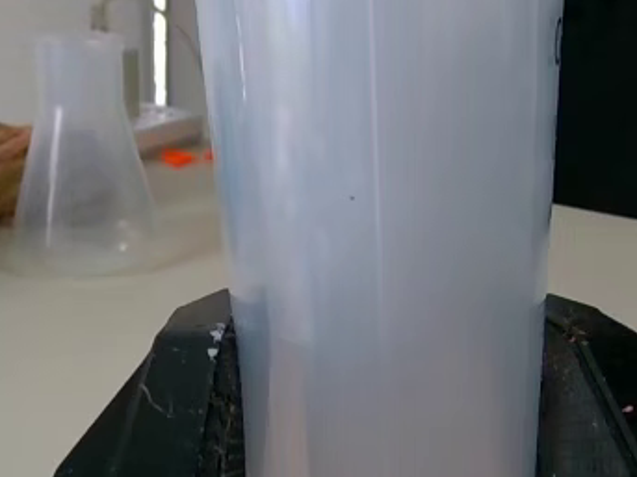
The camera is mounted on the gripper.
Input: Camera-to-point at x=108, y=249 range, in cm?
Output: Approx. 42.2 cm.
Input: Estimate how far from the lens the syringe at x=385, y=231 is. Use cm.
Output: Approx. 7.1 cm.
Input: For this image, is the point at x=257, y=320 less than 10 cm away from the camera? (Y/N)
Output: Y.
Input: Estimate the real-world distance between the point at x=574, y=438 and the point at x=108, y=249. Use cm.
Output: Approx. 37.7 cm.
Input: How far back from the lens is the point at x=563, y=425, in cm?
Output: Approx. 7.8 cm.
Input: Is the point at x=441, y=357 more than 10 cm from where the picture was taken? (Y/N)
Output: N.
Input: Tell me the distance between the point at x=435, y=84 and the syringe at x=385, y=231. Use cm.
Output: Approx. 1.4 cm.
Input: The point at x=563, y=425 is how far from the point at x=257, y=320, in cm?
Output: Approx. 3.5 cm.
